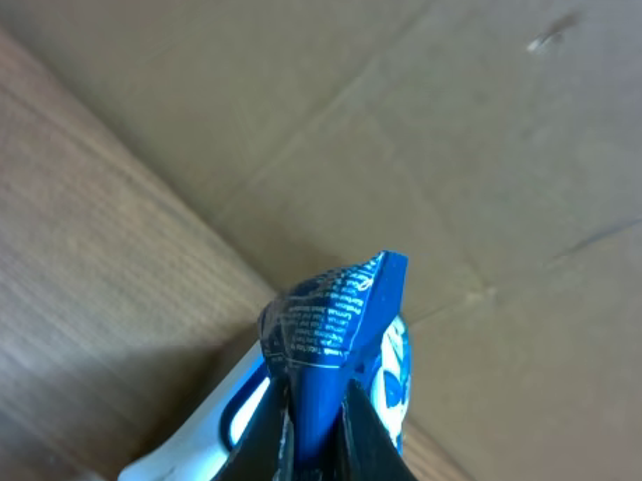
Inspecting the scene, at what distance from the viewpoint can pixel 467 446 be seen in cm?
37.6

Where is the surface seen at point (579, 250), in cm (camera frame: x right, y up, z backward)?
(13.9, -0.6, -24.4)

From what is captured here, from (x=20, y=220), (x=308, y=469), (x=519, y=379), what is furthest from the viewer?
(x=519, y=379)

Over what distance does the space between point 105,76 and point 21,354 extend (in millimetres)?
189

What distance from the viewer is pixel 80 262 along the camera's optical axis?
0.842ft

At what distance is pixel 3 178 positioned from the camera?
0.251 m

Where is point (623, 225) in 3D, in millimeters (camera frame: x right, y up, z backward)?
(152, 7, -228)

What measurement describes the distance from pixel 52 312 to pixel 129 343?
43 mm

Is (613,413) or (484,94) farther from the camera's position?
(613,413)

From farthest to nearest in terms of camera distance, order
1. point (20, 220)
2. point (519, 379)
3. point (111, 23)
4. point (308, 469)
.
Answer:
point (519, 379) → point (111, 23) → point (20, 220) → point (308, 469)

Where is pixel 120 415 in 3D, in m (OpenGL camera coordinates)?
(-0.104, -0.092, -0.235)

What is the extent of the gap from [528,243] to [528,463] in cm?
20.9

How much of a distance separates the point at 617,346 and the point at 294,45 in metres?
0.253

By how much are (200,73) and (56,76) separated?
109 mm

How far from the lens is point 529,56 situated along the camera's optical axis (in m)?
0.202

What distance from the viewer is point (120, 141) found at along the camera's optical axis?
310 mm

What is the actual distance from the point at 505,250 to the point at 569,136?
7.4 cm

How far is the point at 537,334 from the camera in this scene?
286 millimetres

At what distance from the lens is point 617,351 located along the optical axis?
0.886ft

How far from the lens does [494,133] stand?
228 mm

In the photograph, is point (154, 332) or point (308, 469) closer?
point (308, 469)

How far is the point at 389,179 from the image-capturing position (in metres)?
0.266

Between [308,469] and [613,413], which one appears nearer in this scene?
[308,469]
